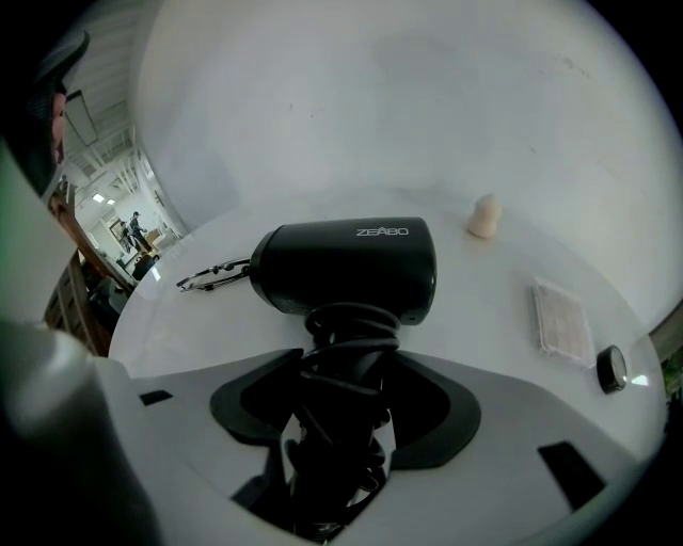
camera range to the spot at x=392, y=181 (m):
0.44
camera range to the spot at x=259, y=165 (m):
0.50
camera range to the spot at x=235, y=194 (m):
0.65
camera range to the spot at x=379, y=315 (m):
0.09
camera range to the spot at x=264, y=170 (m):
0.51
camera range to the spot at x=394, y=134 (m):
0.34
